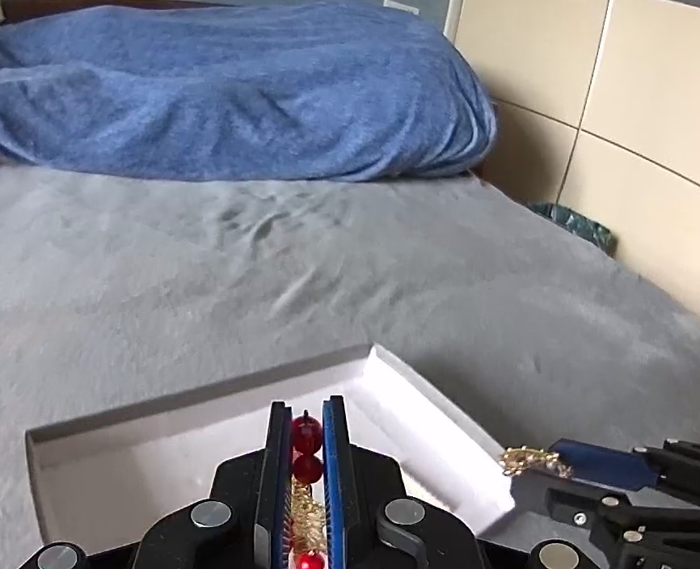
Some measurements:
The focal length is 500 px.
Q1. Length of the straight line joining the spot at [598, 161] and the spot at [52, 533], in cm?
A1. I'd say 164.0cm.

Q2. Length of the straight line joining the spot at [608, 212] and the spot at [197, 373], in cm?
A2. I'd say 142.7cm.

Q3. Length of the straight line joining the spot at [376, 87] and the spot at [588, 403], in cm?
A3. I'd say 81.0cm.

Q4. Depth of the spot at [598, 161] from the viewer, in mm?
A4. Somewhere near 1429mm.

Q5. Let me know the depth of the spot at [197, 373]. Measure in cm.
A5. About 40.5cm.

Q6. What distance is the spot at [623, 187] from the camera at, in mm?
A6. It's roughly 1361mm from the lens.

